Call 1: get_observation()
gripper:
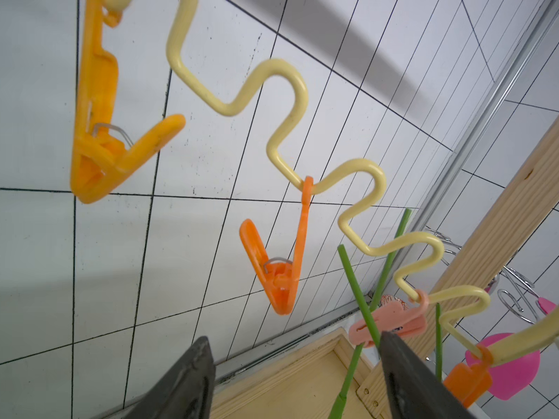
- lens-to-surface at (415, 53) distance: 12.4 in
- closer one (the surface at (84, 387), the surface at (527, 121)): The surface at (84, 387)
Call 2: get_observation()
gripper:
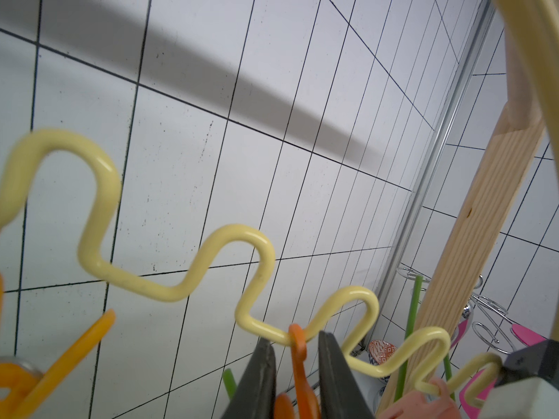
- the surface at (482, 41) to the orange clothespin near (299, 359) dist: 31.5 in
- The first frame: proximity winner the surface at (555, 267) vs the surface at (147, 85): The surface at (147, 85)
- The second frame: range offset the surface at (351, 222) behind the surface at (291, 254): 3.7 in
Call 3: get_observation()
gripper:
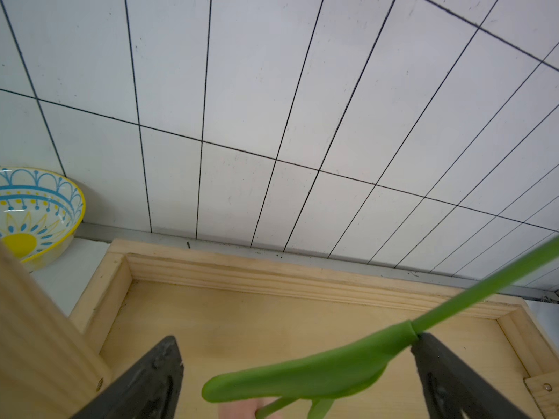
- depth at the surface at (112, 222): 11.6 in
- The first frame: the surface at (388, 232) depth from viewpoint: 22.9 in
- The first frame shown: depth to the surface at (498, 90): 19.9 in
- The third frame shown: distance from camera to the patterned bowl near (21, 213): 9.7 in
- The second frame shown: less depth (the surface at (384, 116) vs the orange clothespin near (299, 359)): The orange clothespin near (299, 359)
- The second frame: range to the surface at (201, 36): 7.9 in
